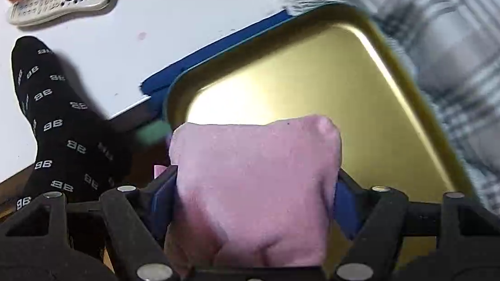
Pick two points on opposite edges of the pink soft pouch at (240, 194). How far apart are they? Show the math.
Real size ~ 5.8 cm
Edge pixels: (176, 199), (335, 189)
Size in the image = sqrt((335 - 176)**2 + (199 - 189)**2) = 159 px
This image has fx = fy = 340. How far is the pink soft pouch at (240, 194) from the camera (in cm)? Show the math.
Distance = focal length * real size / size in the image = 340 * 5.8 / 159 = 12.4 cm
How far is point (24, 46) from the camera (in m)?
0.32
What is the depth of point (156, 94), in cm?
33.2
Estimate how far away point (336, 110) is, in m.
0.29
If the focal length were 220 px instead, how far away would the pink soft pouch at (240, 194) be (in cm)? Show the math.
Distance = focal length * real size / size in the image = 220 * 5.8 / 159 = 8.0 cm
